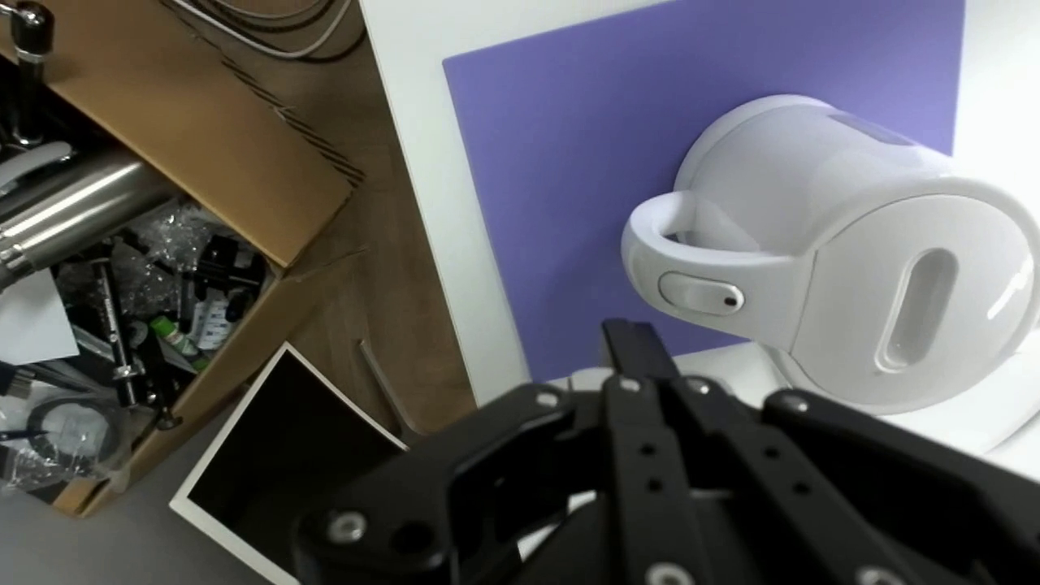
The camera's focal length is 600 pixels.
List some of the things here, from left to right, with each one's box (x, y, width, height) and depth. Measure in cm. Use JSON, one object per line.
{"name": "silver metal cylinder", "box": [0, 149, 177, 142], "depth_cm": 65.5}
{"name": "white paper", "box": [0, 270, 79, 95], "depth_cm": 75.7}
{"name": "clear plastic bag", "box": [0, 387, 132, 105], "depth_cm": 80.4}
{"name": "cardboard box", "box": [37, 0, 316, 516], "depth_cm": 72.6}
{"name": "clear plastic bag", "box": [56, 245, 121, 73], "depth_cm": 85.1}
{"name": "clear plastic bag", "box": [130, 202, 110, 70], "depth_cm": 79.9}
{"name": "black board with white border", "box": [170, 343, 237, 242], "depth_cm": 106.3}
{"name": "purple mat", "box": [444, 0, 520, 379], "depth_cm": 41.0}
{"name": "white electric kettle", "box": [622, 95, 418, 319], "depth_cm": 25.5}

